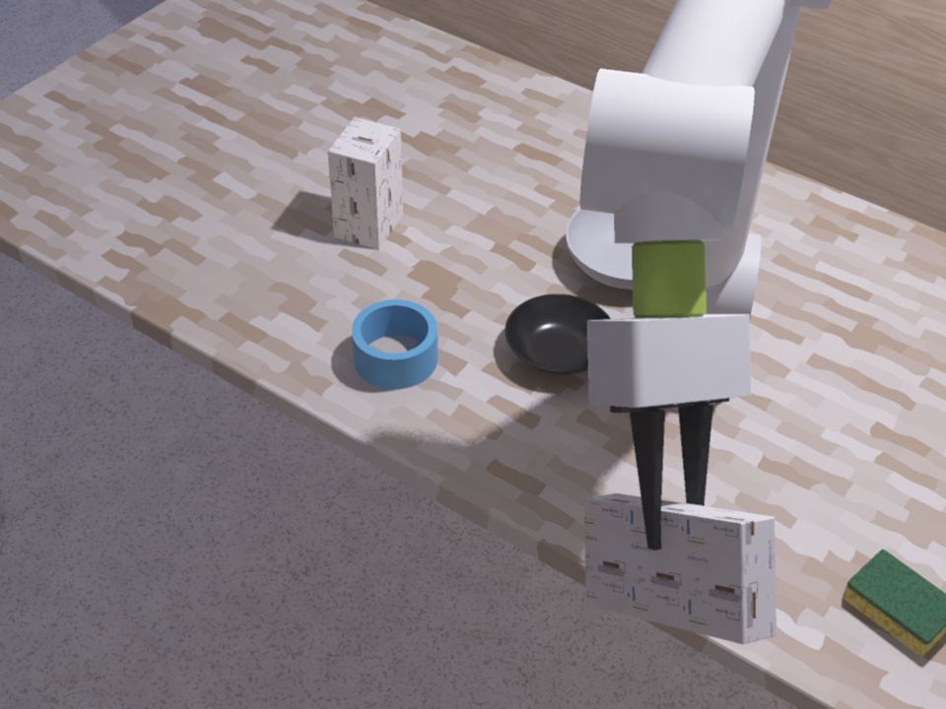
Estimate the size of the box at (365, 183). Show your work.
Real size ~ 15.4 cm
Edges: (363, 119), (367, 245)
Size in pixels = sqrt((367 - 363)**2 + (245 - 119)**2) = 126 px
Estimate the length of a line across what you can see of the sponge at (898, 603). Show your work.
Real size ~ 6.5 cm
Edges: (881, 627), (920, 575)
Size in pixels = sqrt((920 - 881)**2 + (627 - 575)**2) = 65 px
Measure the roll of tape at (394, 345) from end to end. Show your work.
Real size ~ 10.6 cm
Edges: (394, 299), (394, 389)
Size in pixels = 389 - 299 = 90 px
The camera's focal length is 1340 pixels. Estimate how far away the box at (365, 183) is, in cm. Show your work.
Distance from the camera = focal length * real size / size in pixels = 1340 * 15.4 / 126 = 163.8 cm
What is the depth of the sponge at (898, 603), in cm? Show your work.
Distance from the camera = focal length * real size / size in pixels = 1340 * 6.5 / 65 = 134.0 cm
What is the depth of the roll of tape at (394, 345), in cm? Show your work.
Distance from the camera = focal length * real size / size in pixels = 1340 * 10.6 / 90 = 157.8 cm
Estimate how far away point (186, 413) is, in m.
2.567
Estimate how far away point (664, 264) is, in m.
0.999
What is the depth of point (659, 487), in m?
1.012
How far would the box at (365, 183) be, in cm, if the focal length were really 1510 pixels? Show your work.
Distance from the camera = focal length * real size / size in pixels = 1510 * 15.4 / 126 = 184.6 cm
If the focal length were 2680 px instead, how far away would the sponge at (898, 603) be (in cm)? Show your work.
Distance from the camera = focal length * real size / size in pixels = 2680 * 6.5 / 65 = 268.0 cm
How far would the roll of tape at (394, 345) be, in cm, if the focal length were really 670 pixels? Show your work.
Distance from the camera = focal length * real size / size in pixels = 670 * 10.6 / 90 = 78.9 cm
